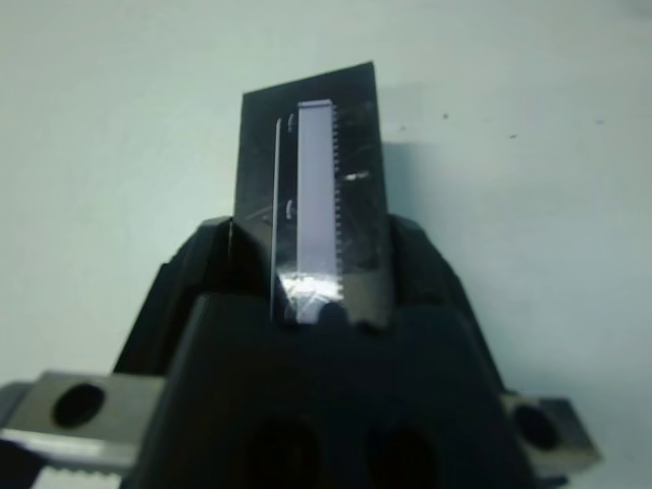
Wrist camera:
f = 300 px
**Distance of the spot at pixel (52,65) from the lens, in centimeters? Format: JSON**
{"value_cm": 25.0}

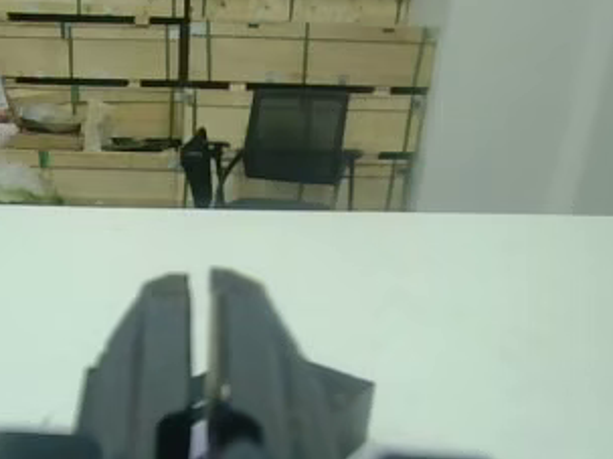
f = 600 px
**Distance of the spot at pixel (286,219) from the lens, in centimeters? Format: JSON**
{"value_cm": 65.3}

